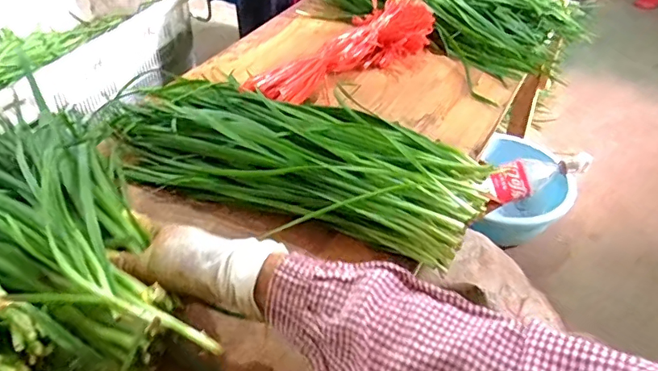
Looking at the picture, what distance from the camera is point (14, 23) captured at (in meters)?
1.353

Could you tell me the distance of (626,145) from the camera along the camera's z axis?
4.514ft

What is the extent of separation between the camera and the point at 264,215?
0.530 meters

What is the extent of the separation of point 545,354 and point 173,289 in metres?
0.258

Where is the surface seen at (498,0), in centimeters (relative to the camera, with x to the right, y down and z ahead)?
(28.2, -30.8, 84.4)

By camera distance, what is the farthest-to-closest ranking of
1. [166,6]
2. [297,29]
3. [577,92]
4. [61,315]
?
[577,92] → [166,6] → [297,29] → [61,315]

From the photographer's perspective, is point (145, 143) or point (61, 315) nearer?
point (61, 315)

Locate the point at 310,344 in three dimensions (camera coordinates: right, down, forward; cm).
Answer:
(-1.3, 10.8, 34.4)

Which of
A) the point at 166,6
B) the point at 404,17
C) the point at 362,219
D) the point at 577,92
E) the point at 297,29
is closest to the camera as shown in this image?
the point at 362,219

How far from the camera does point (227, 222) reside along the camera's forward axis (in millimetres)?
536

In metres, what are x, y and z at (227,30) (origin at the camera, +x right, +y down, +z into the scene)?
(-0.371, -0.568, 1.857)

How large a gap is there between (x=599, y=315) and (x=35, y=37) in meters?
1.534

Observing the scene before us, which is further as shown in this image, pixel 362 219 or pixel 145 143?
pixel 145 143

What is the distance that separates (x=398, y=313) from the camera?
12.66 inches

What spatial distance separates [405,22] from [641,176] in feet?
2.769

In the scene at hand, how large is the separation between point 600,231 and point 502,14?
1.951ft

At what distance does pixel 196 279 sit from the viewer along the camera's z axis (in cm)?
36.8

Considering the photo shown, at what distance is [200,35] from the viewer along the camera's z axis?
1803mm

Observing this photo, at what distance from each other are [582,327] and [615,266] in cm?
15.9

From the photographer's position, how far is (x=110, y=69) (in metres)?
1.142

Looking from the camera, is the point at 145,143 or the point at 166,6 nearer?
the point at 145,143

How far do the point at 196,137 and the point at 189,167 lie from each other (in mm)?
37

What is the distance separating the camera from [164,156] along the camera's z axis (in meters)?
0.592
